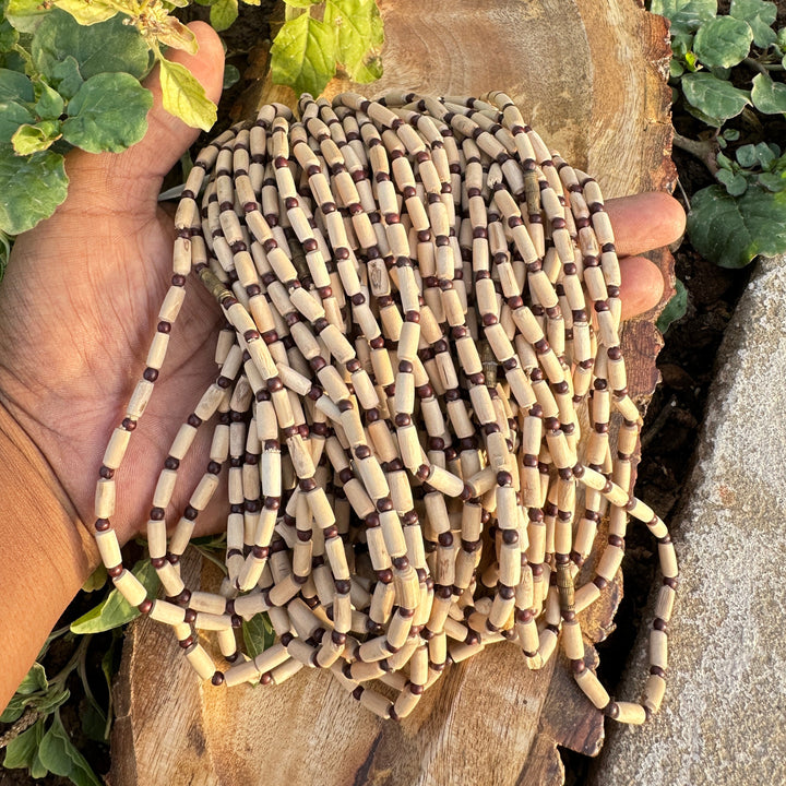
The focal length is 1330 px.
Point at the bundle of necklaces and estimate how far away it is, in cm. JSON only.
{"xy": [396, 402], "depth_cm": 41.1}
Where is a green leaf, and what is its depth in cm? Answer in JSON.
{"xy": [90, 46], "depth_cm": 42.2}
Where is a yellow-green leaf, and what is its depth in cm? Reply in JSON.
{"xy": [304, 55], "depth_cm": 46.4}
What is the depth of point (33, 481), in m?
0.438
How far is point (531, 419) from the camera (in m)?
0.425
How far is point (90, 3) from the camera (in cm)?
38.5
